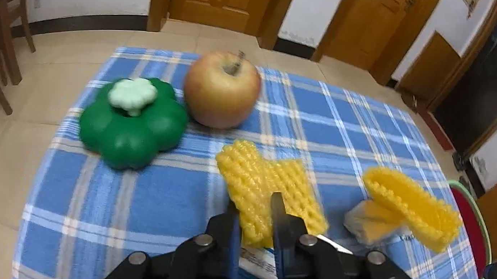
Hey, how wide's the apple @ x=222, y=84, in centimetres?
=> It measures about 6 cm.
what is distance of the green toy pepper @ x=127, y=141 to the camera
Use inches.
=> It's 5 in away.
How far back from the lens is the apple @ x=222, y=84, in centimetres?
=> The apple @ x=222, y=84 sits about 16 cm away.
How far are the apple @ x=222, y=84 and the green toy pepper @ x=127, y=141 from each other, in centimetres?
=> 8 cm or so.
